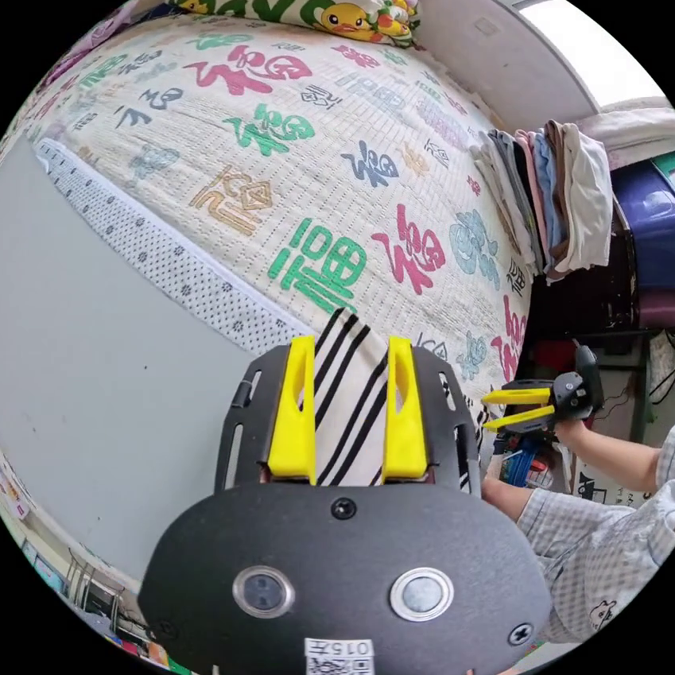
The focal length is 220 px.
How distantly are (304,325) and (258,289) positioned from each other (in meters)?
0.056

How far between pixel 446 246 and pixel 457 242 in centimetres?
3.5

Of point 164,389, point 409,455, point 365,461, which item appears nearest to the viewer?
point 409,455

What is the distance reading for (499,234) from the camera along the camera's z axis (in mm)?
376

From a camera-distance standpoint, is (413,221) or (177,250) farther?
(413,221)

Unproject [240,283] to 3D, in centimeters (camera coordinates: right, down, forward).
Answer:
(-9.0, -5.0, 19.3)

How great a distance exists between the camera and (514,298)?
1.283ft

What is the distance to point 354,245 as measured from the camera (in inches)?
9.46

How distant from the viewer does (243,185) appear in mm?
192

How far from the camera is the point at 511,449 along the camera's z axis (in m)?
0.741

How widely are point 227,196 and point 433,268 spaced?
27.3cm

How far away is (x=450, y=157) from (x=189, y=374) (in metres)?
0.560

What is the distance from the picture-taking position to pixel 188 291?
0.173 metres

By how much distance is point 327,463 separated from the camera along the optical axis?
8.24 inches

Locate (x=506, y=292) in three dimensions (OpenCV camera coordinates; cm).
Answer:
(35.3, -9.4, 37.8)

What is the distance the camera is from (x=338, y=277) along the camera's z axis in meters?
0.234

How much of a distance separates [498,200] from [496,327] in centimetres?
32.0

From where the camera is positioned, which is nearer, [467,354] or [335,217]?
[335,217]

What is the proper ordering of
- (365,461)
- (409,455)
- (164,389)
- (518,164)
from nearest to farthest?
(409,455), (164,389), (365,461), (518,164)

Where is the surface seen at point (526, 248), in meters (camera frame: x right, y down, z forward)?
(0.466, -0.220, 0.401)

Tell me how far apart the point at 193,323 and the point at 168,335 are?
2.6cm

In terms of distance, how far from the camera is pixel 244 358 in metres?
0.190

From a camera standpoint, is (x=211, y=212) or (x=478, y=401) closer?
(x=211, y=212)
